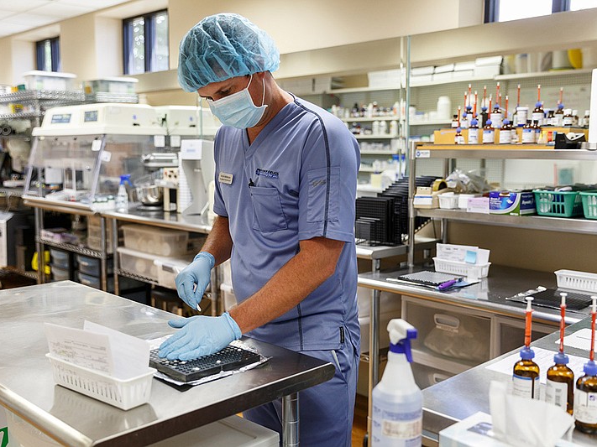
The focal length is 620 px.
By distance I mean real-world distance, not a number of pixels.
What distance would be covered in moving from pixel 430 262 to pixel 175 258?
193 centimetres

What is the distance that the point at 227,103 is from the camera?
5.78 feet

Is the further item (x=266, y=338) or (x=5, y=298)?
(x=5, y=298)

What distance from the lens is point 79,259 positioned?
17.2 feet

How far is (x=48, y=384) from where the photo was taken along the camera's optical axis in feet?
4.63

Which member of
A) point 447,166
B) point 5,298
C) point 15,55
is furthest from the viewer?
point 15,55

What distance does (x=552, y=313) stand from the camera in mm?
2283

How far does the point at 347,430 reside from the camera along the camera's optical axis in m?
1.77

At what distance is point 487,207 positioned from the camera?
2844 millimetres

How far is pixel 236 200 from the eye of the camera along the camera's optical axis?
1885 mm

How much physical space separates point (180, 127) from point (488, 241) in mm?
3115

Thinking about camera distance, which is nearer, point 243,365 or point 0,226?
point 243,365

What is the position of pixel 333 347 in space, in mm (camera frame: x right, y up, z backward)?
(100, -353, -1749)

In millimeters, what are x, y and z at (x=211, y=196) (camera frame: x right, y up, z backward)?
(-619, 190, -4376)

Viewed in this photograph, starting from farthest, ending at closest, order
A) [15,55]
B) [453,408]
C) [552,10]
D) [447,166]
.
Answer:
[15,55], [552,10], [447,166], [453,408]

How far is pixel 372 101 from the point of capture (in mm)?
6639

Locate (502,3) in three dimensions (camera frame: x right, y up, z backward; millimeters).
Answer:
(1514, 1633, -4551)

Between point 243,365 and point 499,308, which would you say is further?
point 499,308

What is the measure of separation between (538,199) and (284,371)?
68.5 inches

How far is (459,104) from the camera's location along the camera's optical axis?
19.1 feet

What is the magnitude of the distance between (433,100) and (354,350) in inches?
185

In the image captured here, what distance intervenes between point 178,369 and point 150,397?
4.7 inches

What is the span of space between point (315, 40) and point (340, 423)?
4090 millimetres
